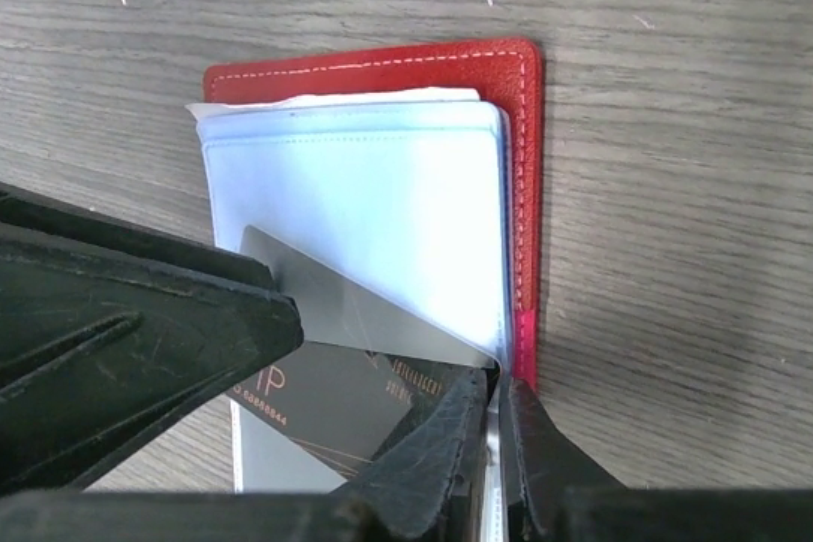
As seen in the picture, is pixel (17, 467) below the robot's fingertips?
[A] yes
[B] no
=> A
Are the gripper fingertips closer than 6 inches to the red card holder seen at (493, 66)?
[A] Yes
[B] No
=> A
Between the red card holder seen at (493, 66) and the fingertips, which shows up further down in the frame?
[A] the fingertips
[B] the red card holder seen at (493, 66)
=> A
